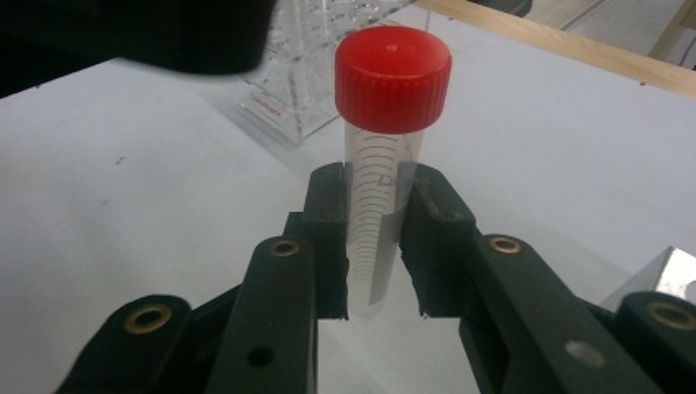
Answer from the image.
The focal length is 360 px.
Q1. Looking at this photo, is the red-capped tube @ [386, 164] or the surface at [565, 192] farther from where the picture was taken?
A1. The surface at [565, 192].

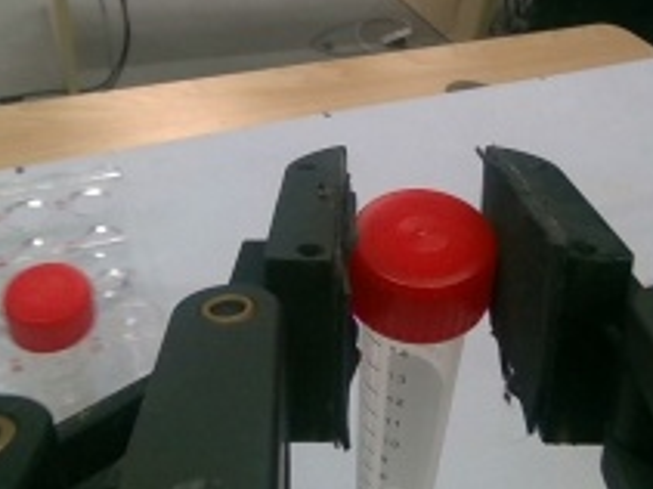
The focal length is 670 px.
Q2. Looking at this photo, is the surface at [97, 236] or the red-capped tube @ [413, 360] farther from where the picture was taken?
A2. The surface at [97, 236].

